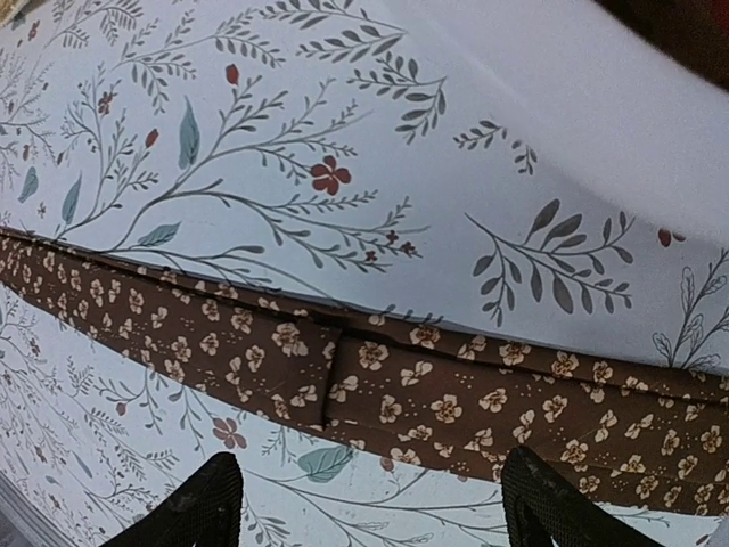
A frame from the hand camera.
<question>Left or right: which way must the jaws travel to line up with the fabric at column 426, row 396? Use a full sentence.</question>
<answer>The side of the gripper that the fabric at column 426, row 396 is on is the right.</answer>
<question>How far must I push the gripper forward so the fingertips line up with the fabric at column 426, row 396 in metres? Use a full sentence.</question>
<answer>For the fingertips to be even with the fabric at column 426, row 396, the arm must advance 0.039 m.</answer>
